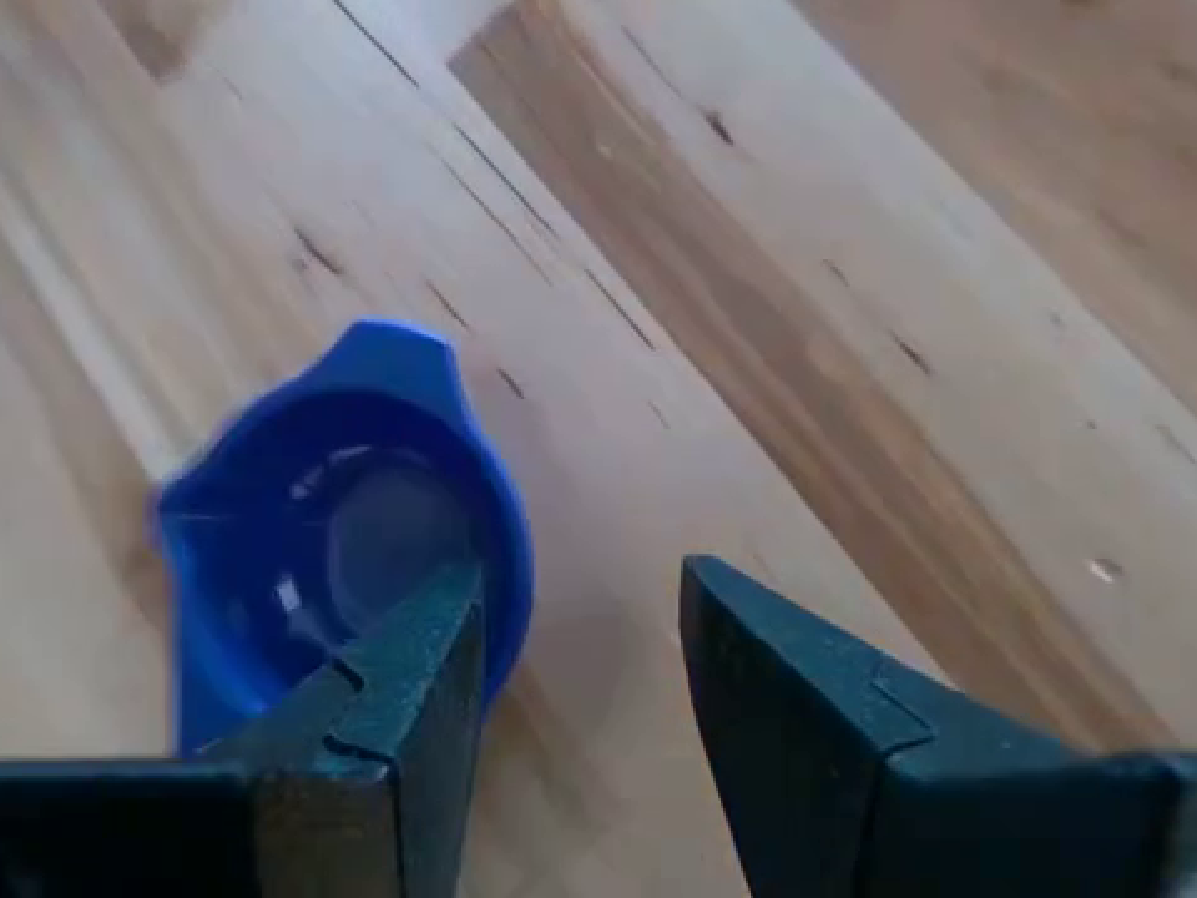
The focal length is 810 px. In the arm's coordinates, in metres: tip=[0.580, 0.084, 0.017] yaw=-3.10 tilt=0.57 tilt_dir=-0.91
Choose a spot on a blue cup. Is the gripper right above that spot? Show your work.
Blue cup: at (347, 490)
Where the gripper would land: (617, 580)
Gap right in the image ≈ -0.043 m
Gap up in the image ≈ 0.014 m
Image right, in the arm's axes = (cos(yaw), sin(yaw)) = (cos(-3.10), sin(-3.10)) = (-0.999, -0.042)
Image up, in the arm's axes = (-sin(yaw), cos(yaw)) = (0.042, -0.999)
Move = gap right × image right + gap up × image up = -0.043 × (-0.999, -0.042) + 0.014 × (0.042, -0.999) = (0.044, -0.012) m
New position = tip + move = (0.580, 0.084) + (0.044, -0.012) = (0.624, 0.072) m
Distance to move = √(0.044² + (-0.012)²) = 0.046 m
Lined up (within 0.02 m)? 0.046 ≥ 0.02, so no
